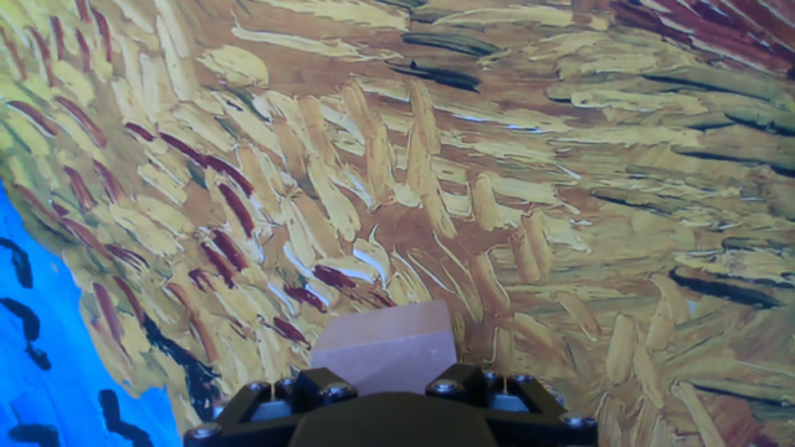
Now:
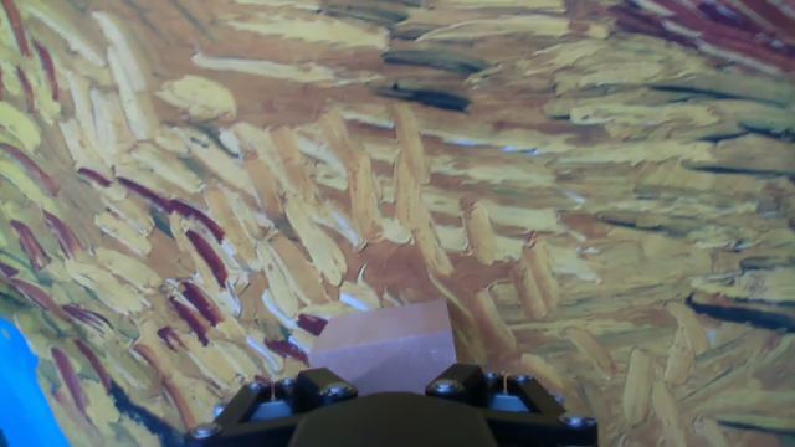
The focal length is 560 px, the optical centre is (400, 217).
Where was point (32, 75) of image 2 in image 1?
[90, 38]
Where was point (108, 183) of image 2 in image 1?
[152, 137]
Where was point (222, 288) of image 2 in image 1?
[249, 238]
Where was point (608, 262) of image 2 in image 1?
[599, 234]
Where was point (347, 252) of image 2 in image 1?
[361, 212]
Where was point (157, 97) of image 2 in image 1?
[198, 63]
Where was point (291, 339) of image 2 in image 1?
[307, 287]
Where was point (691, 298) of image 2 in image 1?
[674, 271]
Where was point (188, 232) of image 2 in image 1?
[220, 186]
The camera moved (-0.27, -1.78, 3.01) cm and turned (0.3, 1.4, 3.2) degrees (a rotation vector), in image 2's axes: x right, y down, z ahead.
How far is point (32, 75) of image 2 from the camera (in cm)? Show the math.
Match in image 1: (90, 38)
Lens distortion: small
With the camera's turn undone = (90, 38) rotated by (-0.3, -1.4, -3.2) degrees = (63, 57)
Parallax in x = 63 − 32 = 31 px
Pixels from centre = 63 − 400 = -337 px
Depth = (focal length × move right − pixels from centre × move ahead) / parallax = (560 × (-0.27) − (-337) × 3.01) / 31 = (-151.2 − (-1014.37)) / 31 = 863.17 / 31 = 27.8 cm
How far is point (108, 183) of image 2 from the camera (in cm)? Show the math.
Match in image 1: (152, 137)
Lens distortion: small
With the camera's turn undone = (152, 137) rotated by (-0.3, -1.4, -3.2) degrees = (132, 154)
Parallax in y = 154 − 183 = -29 px
Pixels from centre = 154 − 217 = -63 px
Depth = (focal length × move down − pixels from centre × move ahead) / parallax = (560 × (-1.78) − (-63) × 3.01) / (-29) = (-996.8 − (-189.63)) / (-29) = -807.17 / (-29) = 27.8 cm
